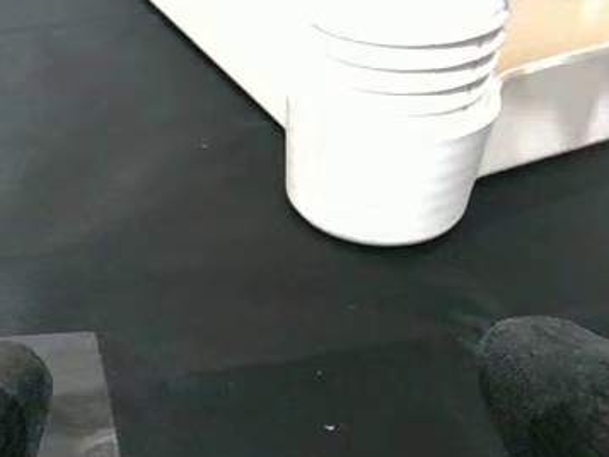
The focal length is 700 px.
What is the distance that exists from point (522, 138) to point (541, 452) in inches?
6.16

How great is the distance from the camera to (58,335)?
0.168 m

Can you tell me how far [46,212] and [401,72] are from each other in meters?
0.114

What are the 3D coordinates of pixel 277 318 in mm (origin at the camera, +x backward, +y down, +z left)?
(-179, 23, 7)

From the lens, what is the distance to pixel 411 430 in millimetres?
154

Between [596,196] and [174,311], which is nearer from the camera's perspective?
[174,311]

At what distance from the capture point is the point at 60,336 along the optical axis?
168 millimetres

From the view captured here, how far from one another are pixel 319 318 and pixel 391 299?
0.068ft

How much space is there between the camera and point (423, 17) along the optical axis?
16.5 centimetres

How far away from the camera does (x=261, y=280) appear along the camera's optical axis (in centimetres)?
19.0

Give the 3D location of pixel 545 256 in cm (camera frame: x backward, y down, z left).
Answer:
(-20.8, 0.9, -6.8)

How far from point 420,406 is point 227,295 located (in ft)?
0.189

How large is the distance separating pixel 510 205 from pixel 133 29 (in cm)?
19.4

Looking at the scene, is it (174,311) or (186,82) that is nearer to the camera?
(174,311)

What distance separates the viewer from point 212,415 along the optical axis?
15.3cm

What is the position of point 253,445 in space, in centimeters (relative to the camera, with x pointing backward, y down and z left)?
(-14.7, 4.7, 1.1)

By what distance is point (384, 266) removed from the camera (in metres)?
0.197

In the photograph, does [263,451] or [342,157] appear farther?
[342,157]

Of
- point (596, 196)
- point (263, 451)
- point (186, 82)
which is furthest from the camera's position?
point (186, 82)

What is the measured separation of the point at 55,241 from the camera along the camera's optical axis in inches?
7.80

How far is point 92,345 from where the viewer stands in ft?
0.546

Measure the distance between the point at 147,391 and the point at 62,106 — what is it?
14.9 centimetres

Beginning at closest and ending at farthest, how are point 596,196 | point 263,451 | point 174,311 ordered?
point 263,451 → point 174,311 → point 596,196
